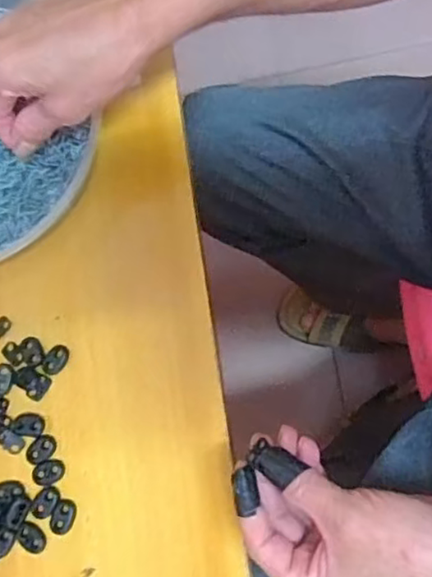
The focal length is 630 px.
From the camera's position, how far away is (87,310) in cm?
46.2

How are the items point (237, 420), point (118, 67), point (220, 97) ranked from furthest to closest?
point (237, 420)
point (220, 97)
point (118, 67)

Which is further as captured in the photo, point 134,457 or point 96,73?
point 134,457

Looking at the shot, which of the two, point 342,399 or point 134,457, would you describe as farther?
point 342,399

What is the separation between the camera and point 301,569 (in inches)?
13.42

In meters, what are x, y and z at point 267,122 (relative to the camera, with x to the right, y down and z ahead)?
(0.044, -0.138, 0.522)

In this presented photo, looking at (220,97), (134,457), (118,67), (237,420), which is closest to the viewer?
(118,67)

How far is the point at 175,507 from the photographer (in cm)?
42.7

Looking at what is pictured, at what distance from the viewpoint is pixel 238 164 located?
53.1 cm

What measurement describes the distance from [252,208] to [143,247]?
0.421 ft

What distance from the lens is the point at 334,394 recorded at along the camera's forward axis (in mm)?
899

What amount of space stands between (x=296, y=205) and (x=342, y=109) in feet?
0.294

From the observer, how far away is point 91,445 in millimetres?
444

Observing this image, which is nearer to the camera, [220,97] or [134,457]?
[134,457]

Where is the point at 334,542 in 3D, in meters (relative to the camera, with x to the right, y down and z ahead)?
(0.063, 0.134, 0.333)

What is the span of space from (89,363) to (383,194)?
0.271 metres

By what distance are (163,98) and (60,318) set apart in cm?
18.5

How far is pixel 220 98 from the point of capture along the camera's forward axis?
0.539 meters

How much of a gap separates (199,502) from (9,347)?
174 millimetres

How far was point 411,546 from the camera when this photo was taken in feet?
1.052

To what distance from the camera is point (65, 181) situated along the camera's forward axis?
467mm

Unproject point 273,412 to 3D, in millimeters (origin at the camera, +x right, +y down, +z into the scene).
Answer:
(82, 172, 882)

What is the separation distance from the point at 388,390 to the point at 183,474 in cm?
44.0
